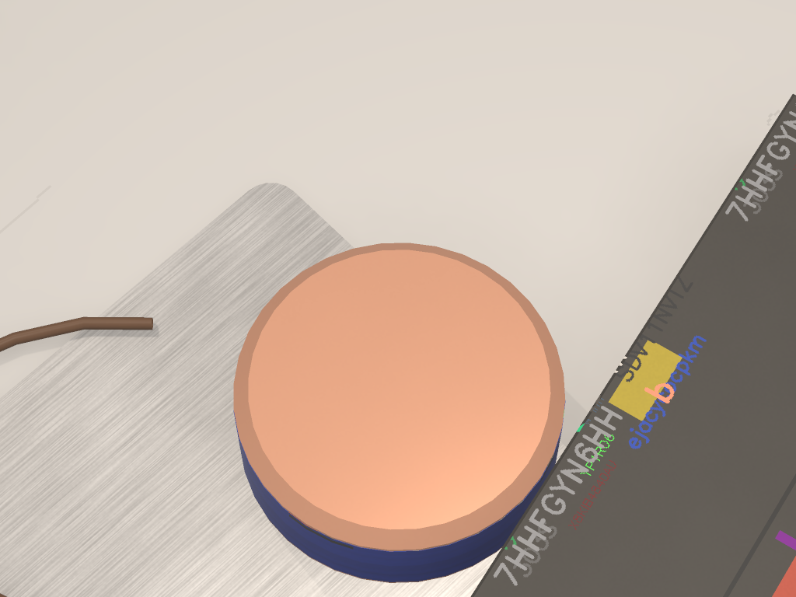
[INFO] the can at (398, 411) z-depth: 56.6 centimeters.
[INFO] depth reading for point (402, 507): 55.5 centimeters.
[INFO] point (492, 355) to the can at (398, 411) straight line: 2.9 centimeters.
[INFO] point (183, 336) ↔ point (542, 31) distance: 14.1 centimeters.
